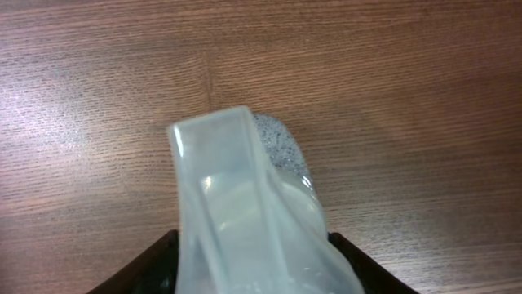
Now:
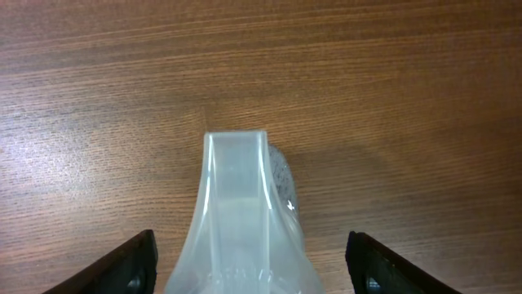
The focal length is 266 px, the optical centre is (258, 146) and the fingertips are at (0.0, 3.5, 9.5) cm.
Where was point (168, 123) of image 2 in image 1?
[167, 71]
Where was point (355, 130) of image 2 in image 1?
[369, 79]
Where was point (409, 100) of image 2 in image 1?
[431, 47]
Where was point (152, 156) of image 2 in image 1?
[151, 106]
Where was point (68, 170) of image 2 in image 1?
[63, 121]
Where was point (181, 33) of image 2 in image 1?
out of view
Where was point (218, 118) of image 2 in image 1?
[221, 64]
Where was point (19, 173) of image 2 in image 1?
[11, 124]
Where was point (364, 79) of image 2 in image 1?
[381, 22]
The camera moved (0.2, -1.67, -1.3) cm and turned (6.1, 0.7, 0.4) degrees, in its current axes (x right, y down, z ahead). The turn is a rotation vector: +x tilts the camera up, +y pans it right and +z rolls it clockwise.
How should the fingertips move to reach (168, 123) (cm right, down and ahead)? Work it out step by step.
Match in image 1: (167, 71)
Lens distortion: small
With the camera's turn undone = (167, 71) rotated by (-6.1, -0.7, -0.4) degrees = (165, 101)
Shift in y = 101 - 123 = -22 px
Pixels from centre = 101 - 146 = -45 px
Depth = (focal length * move down - pixels from centre * move ahead) / shift = (266 * (-1.67) - (-45) * (-1.3)) / (-22) = (-444.22 - 58.5) / (-22) = -502.72 / (-22) = 22.9 cm
Right of the camera = (x - centre x) * depth / focal length = (168 - 258) * 22.9 / 266 = -7.7 cm
Down from the camera = (y - centre y) * depth / focal length = (123 - 146) * 22.9 / 266 = -2.0 cm
From the fingertips = (right, down, depth) - fingertips = (-7.7, -2.0, 22.9) - (0.0, 3.5, 9.5) = (-7.7, -5.5, 13.4) cm
Would the fingertips close on that exact spot? no
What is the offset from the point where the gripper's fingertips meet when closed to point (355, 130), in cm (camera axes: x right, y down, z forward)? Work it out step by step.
Match in image 1: (369, 79)
Lens distortion: small
With the camera's turn undone = (369, 79) rotated by (-6.1, -0.7, -0.4) degrees = (363, 108)
Shift in y = 108 - 130 = -22 px
Pixels from centre = 108 - 146 = -38 px
Depth = (focal length * move down - pixels from centre * move ahead) / shift = (266 * (-1.67) - (-38) * (-1.3)) / (-22) = (-444.22 - 49.4) / (-22) = -493.62 / (-22) = 22.4 cm
Right of the camera = (x - centre x) * depth / focal length = (355 - 258) * 22.4 / 266 = 8.2 cm
Down from the camera = (y - centre y) * depth / focal length = (130 - 146) * 22.4 / 266 = -1.3 cm
From the fingertips = (right, down, depth) - fingertips = (8.2, -1.3, 22.4) - (0.0, 3.5, 9.5) = (8.2, -4.8, 12.9) cm
Would the fingertips close on that exact spot? no
